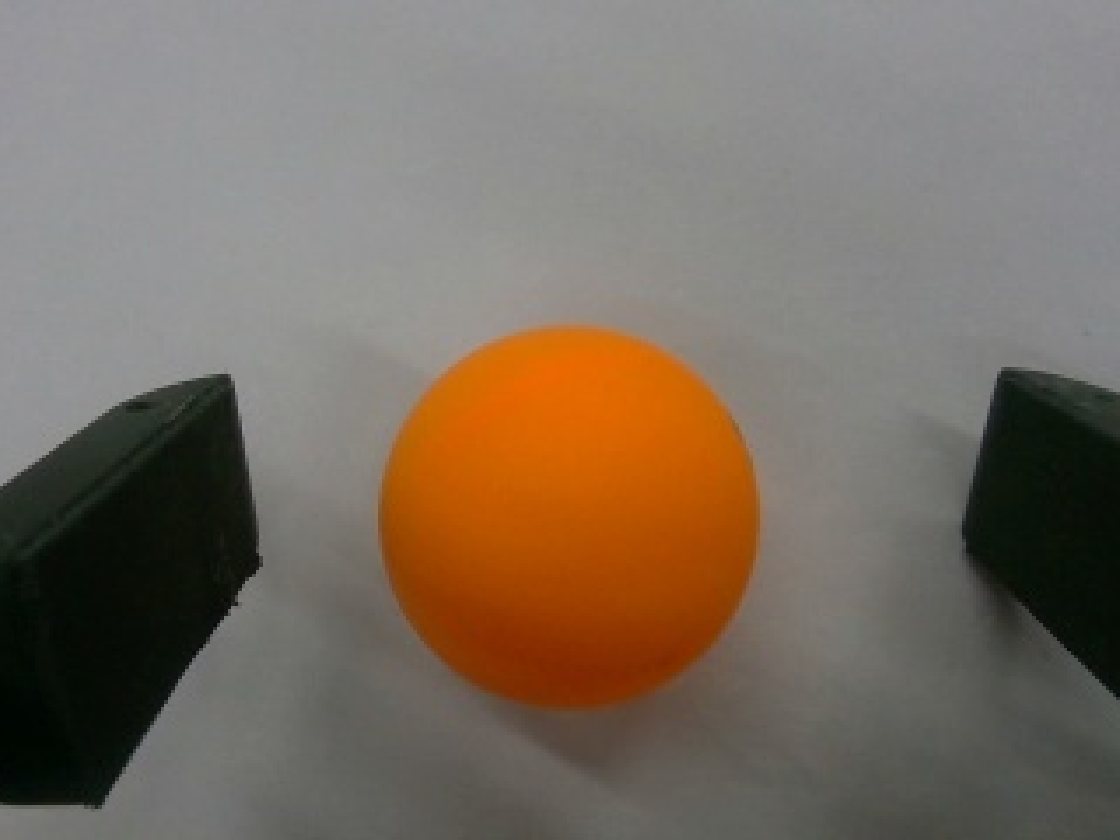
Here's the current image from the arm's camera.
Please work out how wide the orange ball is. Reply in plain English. It's about 3.8 centimetres across.
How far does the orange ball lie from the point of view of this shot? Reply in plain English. 7.2 centimetres.
